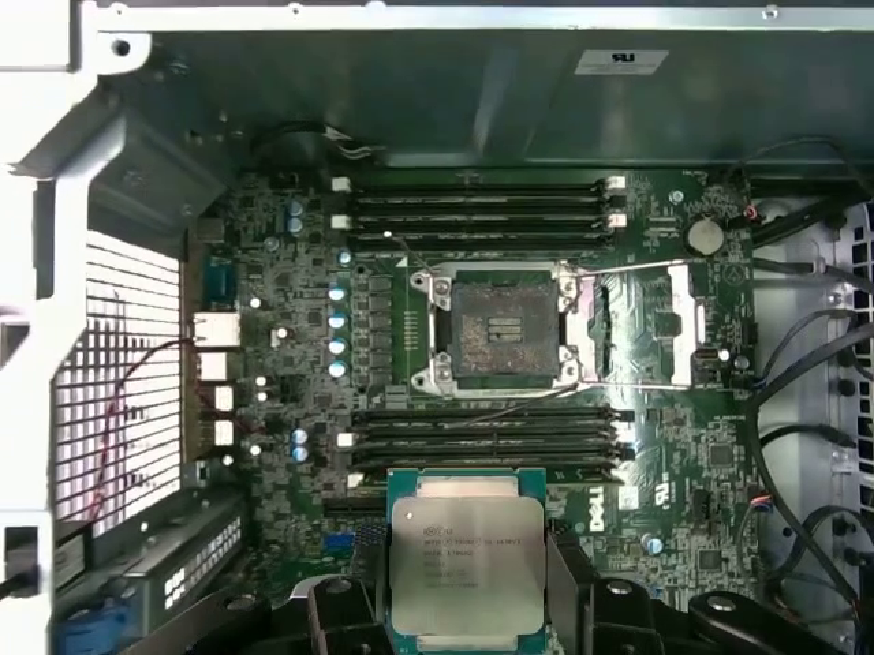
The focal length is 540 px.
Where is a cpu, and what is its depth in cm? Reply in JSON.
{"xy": [463, 575], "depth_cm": 14.9}
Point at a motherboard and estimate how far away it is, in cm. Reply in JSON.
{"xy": [273, 341], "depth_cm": 29.4}
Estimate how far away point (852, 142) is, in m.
0.275
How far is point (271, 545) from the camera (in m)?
0.296
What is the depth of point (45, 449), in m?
0.148
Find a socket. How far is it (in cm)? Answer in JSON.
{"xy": [496, 333], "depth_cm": 30.0}
